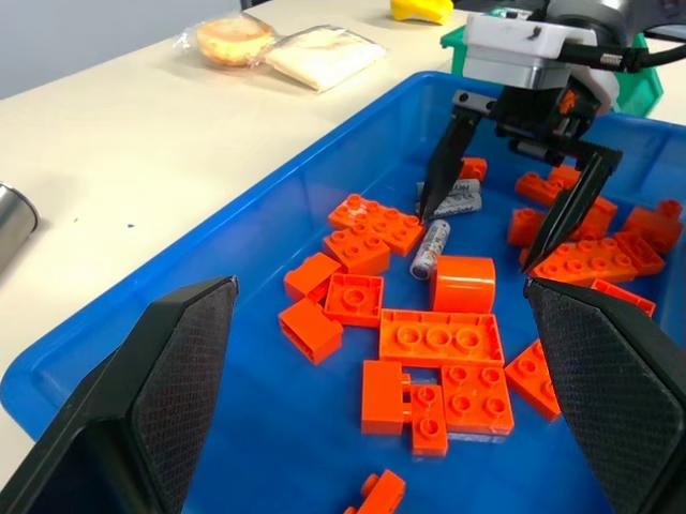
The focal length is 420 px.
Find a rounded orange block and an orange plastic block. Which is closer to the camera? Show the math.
Rounded orange block: pixel (463, 281), depth ≈ 21.8 cm
Orange plastic block: pixel (475, 391), depth ≈ 19.4 cm
Compare the depths: 19.4 < 21.8
Closer to the camera: orange plastic block
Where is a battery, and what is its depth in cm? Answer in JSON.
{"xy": [422, 267], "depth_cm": 25.1}
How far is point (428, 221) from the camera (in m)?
0.289
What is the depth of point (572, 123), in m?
0.230
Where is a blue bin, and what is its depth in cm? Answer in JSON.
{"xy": [286, 450], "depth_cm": 18.9}
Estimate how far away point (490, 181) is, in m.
0.327
